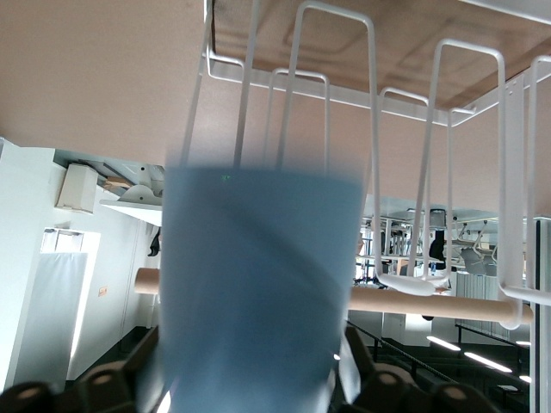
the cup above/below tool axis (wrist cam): Up by 46 millimeters
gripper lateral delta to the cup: Right by 5 millimeters
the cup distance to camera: 98 millimeters
